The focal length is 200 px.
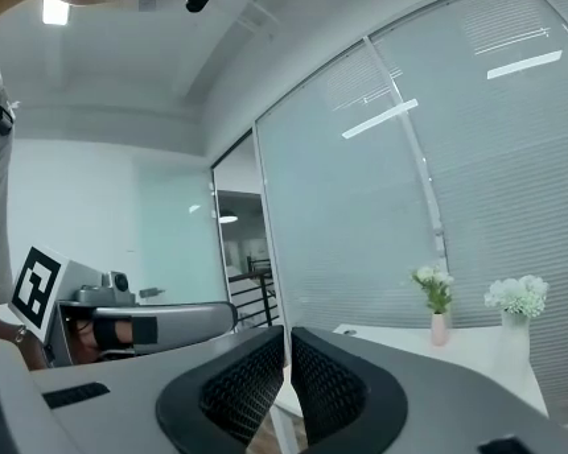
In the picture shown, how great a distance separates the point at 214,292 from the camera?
207.5 centimetres

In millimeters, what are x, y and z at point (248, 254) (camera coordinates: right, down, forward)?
(-413, 320, 2326)

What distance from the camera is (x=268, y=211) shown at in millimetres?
1567

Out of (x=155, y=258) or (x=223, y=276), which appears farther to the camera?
(x=223, y=276)

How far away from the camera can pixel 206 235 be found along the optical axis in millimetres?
2157

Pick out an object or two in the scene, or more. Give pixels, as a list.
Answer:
- table [485, 364]

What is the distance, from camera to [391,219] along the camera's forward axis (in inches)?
36.54

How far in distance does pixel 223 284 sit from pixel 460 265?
2112 mm

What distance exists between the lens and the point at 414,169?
837 millimetres

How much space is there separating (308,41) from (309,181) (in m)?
1.124

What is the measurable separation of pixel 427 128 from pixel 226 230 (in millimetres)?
2095

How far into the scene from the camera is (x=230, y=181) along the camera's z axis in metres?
2.227

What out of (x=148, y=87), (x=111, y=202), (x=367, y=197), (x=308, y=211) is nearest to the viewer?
(x=367, y=197)

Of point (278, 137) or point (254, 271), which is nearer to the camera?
point (278, 137)

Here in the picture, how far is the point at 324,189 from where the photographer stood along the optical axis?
1.207 m

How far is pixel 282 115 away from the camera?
1.441 metres

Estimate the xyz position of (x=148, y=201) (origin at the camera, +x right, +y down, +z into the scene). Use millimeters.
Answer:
(-1402, -266, 1841)

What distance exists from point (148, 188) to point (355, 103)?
2.046 meters
